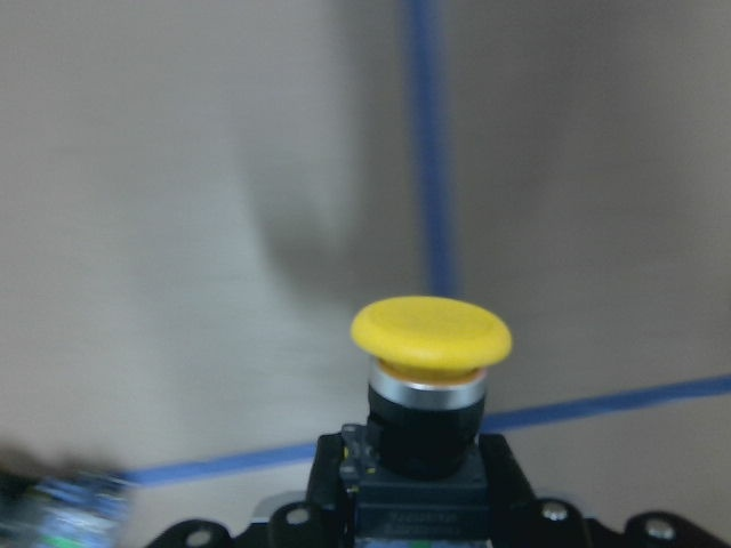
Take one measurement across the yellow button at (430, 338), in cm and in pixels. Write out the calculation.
Real size ~ 3.9 cm
Endpoints: (353, 338), (511, 338)
Size in the image = 511 - 353 = 158 px
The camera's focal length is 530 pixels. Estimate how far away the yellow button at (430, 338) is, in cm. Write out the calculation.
Depth = focal length * real size / size in the image = 530 * 3.9 / 158 = 13.1 cm
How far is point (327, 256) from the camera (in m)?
0.211
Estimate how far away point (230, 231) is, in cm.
20.9
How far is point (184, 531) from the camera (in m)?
0.104
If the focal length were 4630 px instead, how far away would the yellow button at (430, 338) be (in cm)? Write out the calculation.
Depth = focal length * real size / size in the image = 4630 * 3.9 / 158 = 114.3 cm
